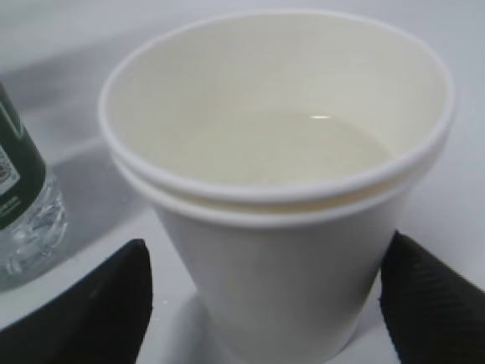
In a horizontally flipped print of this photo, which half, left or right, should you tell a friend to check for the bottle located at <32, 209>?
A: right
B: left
A: right
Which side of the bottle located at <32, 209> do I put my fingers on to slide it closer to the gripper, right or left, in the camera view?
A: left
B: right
A: left
